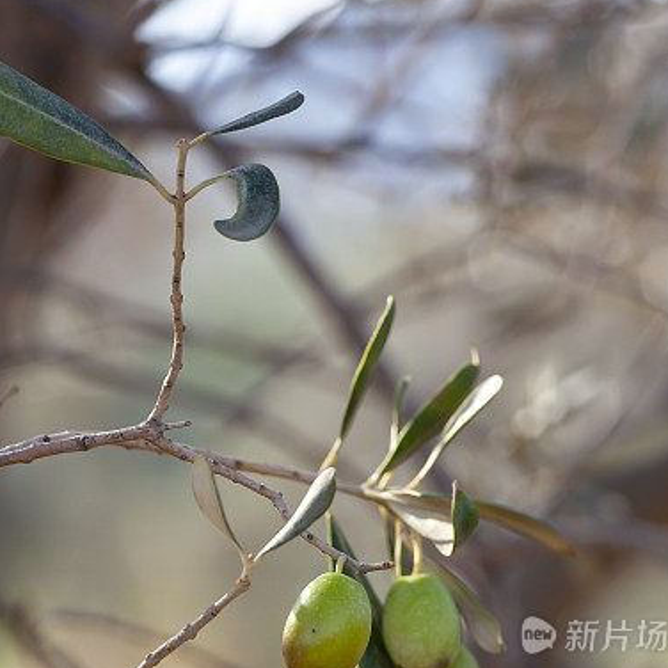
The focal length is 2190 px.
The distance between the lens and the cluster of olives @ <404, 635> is 38.7 cm.
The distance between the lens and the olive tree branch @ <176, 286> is 36.5 cm.
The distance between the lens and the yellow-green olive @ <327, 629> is 36.3 cm.
